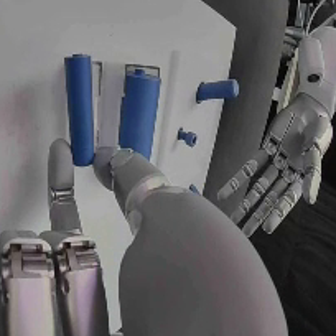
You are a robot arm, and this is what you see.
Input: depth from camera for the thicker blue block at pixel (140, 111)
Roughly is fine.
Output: around 16 centimetres
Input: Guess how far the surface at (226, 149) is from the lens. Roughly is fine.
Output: around 45 centimetres
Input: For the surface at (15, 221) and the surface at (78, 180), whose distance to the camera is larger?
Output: the surface at (78, 180)
